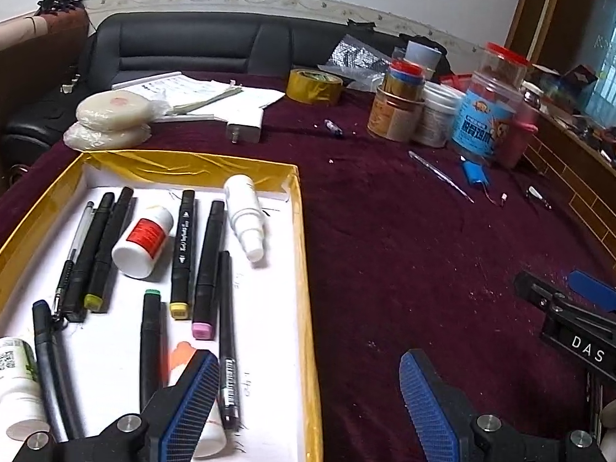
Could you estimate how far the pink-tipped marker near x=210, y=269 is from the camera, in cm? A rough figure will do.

about 24 centimetres

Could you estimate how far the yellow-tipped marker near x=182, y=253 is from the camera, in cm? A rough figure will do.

about 24 centimetres

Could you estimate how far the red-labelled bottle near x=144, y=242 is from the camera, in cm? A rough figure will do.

about 22 centimetres

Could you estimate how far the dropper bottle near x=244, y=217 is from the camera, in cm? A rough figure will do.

about 27 centimetres

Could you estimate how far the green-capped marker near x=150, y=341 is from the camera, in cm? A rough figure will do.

about 19 centimetres

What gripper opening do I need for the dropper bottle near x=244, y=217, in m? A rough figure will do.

about 0.03 metres

